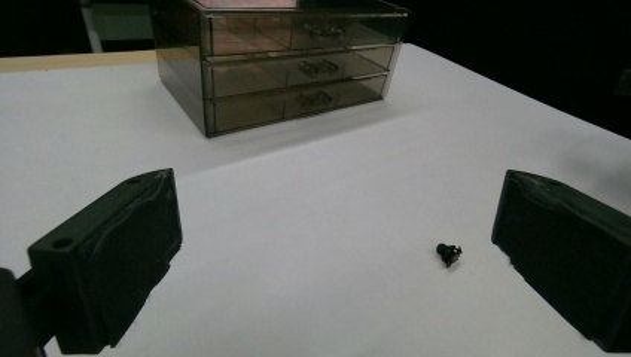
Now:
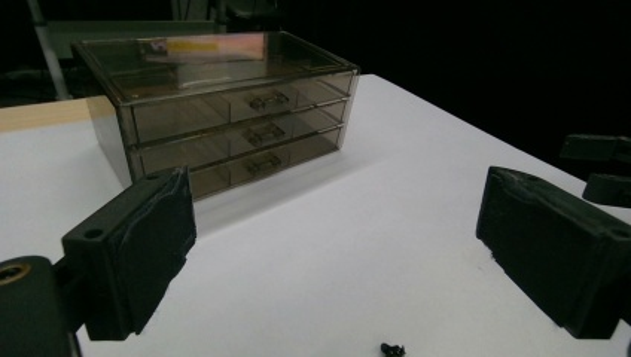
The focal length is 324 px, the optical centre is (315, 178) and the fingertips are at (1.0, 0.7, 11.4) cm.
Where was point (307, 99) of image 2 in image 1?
[360, 37]
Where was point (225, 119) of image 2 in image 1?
[286, 45]
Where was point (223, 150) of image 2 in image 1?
[282, 79]
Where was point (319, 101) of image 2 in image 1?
[371, 43]
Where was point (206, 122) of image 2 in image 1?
[270, 46]
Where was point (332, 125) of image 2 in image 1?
[380, 72]
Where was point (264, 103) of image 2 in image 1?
[323, 33]
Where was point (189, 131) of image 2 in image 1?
[255, 52]
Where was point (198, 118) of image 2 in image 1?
[263, 41]
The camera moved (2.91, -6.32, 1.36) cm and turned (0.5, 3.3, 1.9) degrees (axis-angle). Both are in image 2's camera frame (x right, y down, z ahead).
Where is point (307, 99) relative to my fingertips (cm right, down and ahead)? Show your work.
Same point in image 1: (360, 37)
Lens distortion: small
Corrected for the turn = (360, 37) rotated by (-0.5, -3.3, -1.9) degrees = (336, 40)
Parallax in y = 40 - 99 = -59 px
Pixels from centre = 40 - 178 = -138 px
Depth = (focal length * move down - pixels from centre * move ahead) / parallax = (324 * (-6.32) - (-138) * 1.36) / (-59) = (-2047.68 - (-187.68)) / (-59) = -1860 / (-59) = 31.5 cm
Right of the camera = (x - centre x) * depth / focal length = (307 - 315) * 31.5 / 324 = -0.8 cm
Down from the camera = (y - centre y) * depth / focal length = (99 - 178) * 31.5 / 324 = -7.7 cm
Offset = (right, down, depth) - fingertips = (-0.8, -7.7, 31.5) - (1.0, 0.7, 11.4) = (-1.8, -8.4, 20.1) cm
Would closing now pinch that exact spot? no
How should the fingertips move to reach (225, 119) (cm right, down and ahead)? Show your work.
Same point in image 1: (286, 45)
Lens distortion: small
Corrected for the turn = (286, 45) rotated by (-0.5, -3.3, -1.9) degrees = (263, 49)
Parallax in y = 49 - 119 = -70 px
Pixels from centre = 49 - 178 = -129 px
Depth = (focal length * move down - pixels from centre * move ahead) / parallax = (324 * (-6.32) - (-129) * 1.36) / (-70) = (-2047.68 - (-175.44)) / (-70) = -1872.24 / (-70) = 26.7 cm
Right of the camera = (x - centre x) * depth / focal length = (225 - 315) * 26.7 / 324 = -7.4 cm
Down from the camera = (y - centre y) * depth / focal length = (119 - 178) * 26.7 / 324 = -4.9 cm
Offset = (right, down, depth) - fingertips = (-7.4, -4.9, 26.7) - (1.0, 0.7, 11.4) = (-8.4, -5.6, 15.3) cm
Would closing now pinch that exact spot? no
